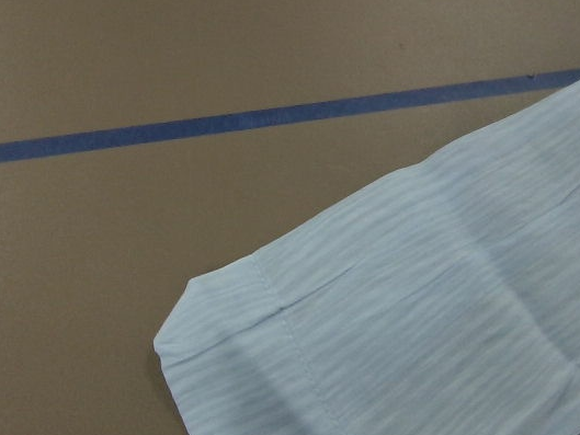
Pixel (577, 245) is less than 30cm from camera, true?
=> yes
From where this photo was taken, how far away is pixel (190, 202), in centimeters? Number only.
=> 21.9
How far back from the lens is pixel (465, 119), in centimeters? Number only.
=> 24.4
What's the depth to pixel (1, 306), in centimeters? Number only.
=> 19.7
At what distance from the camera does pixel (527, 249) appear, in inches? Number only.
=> 8.4
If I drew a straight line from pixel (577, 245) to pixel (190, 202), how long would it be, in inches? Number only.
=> 6.5
